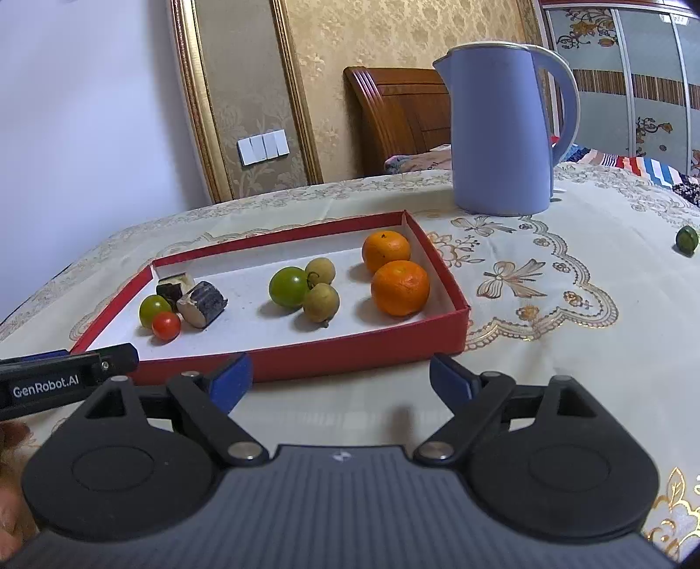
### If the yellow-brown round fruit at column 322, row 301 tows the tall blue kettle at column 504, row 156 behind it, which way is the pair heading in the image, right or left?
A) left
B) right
A

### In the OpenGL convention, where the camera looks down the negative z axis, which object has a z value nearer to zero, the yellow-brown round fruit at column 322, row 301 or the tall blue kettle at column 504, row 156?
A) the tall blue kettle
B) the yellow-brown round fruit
B

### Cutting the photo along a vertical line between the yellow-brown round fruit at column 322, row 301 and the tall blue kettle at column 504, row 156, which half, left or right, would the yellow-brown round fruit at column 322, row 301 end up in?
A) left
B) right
A

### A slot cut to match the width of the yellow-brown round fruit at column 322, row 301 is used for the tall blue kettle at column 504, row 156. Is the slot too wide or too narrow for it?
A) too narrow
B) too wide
A

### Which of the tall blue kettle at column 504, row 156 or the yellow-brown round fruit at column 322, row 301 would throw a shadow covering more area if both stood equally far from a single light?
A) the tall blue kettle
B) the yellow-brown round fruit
A

